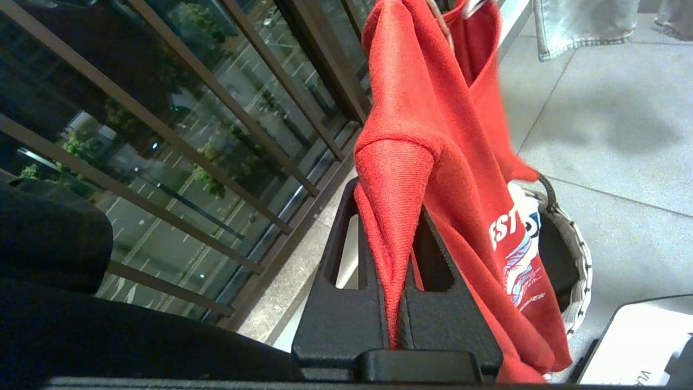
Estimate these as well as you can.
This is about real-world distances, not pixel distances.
Q: I want to know how far the spot at pixel (229, 289) is from the spot at pixel (161, 42).
A: 61.8 cm
Q: How far away does the spot at pixel (229, 289) sit from the point where this was shot?
A: 94.8 cm
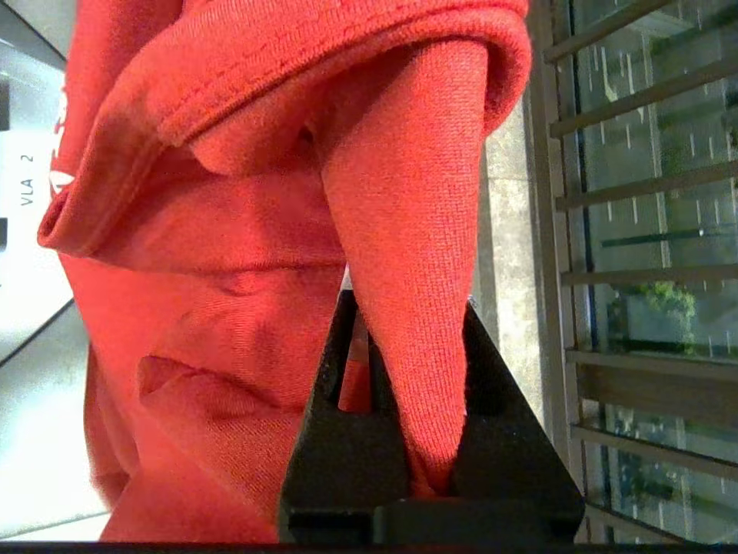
Q: I want to know how far the spot at pixel (550, 131) is from the spot at pixel (33, 141).
A: 78.1 cm
Q: How far away does the spot at pixel (550, 113) sit from the point where this was shot?
A: 86.6 cm
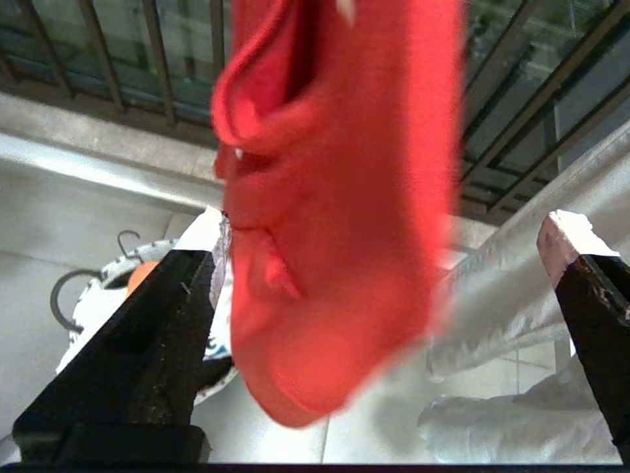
Q: I want to know how far the spot at pixel (567, 389) is from the spot at pixel (201, 83).
A: 91.0 cm
Q: How far away does the spot at pixel (567, 389) sit from the point where this was shot?
A: 52.7 cm
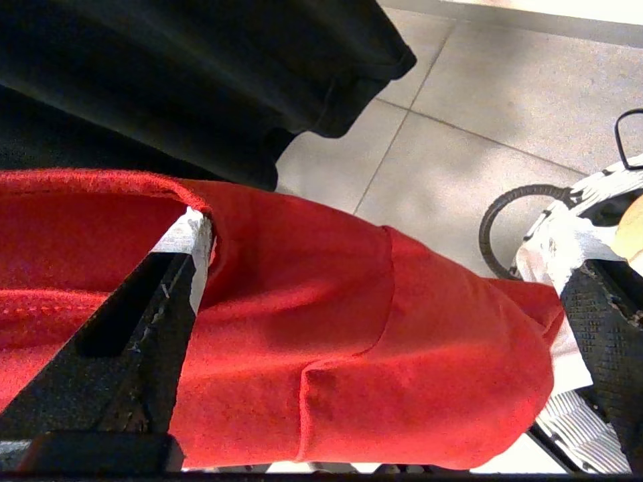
Q: I want to know how far the spot at pixel (422, 146) is from the spot at pixel (555, 51).
A: 34.0 cm
Q: How far away does the spot at pixel (633, 193) sit from the point where this was shot?
A: 46.7 cm
